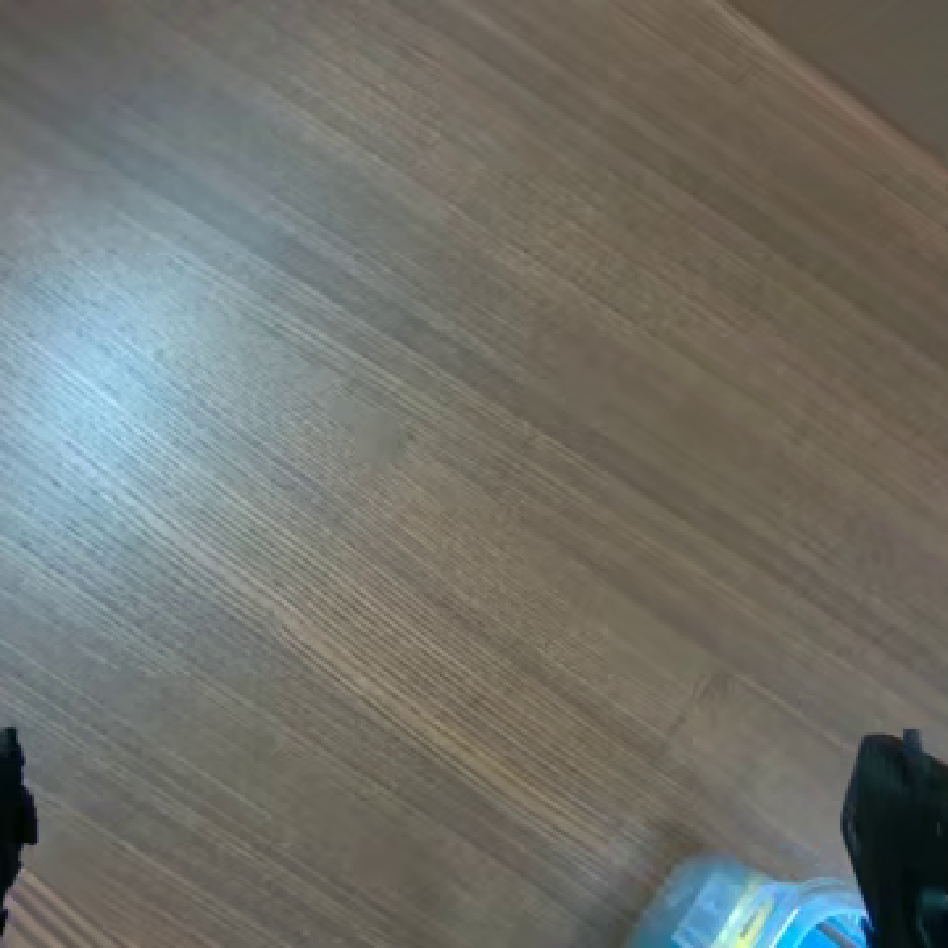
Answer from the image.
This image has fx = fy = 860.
Operator: Tell me whether the jaws would still fall short of the bottle once pushed 0.4 m along their axis. Return a boolean.
Robot: false
Operator: Move the jaws to point at the bottle: how far each way in m? No need to be exact.
Robot: 0.11 m right; 0.24 m down
